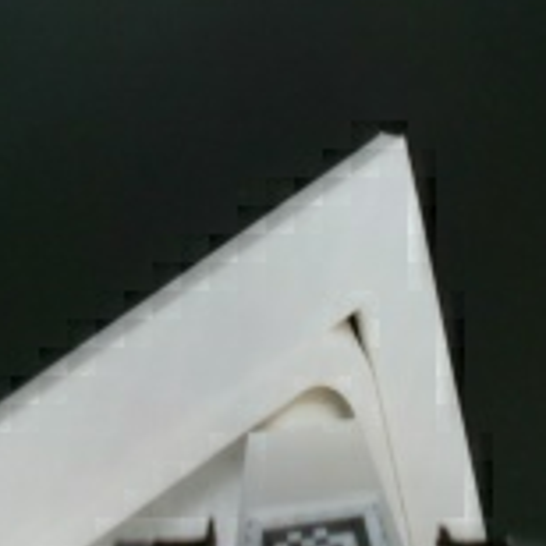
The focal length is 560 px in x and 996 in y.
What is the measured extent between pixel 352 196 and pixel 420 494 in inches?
2.06

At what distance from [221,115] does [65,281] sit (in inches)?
2.26

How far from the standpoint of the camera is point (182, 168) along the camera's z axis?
0.585 ft

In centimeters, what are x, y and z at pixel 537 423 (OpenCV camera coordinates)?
(9.0, 2.9, 18.6)

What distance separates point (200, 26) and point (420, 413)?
0.093 m

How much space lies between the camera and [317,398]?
16.2 cm

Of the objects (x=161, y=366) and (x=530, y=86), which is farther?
(x=530, y=86)

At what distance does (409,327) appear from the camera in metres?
0.155

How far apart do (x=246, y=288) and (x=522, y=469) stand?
105 millimetres

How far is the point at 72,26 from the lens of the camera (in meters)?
0.174

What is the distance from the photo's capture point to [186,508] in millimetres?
186

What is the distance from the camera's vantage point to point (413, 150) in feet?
0.585

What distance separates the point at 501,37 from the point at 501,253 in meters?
0.039

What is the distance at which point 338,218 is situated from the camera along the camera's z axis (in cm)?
15.3

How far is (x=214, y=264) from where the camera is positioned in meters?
0.157

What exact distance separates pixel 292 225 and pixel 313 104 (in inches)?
1.35

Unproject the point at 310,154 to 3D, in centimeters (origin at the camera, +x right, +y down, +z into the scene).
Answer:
(1.2, -2.1, 17.8)

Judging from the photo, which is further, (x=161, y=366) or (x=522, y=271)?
(x=522, y=271)

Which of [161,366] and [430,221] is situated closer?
[161,366]

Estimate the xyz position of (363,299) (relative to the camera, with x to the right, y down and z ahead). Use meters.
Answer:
(0.025, 0.004, 0.154)

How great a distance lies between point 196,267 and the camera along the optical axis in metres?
0.167
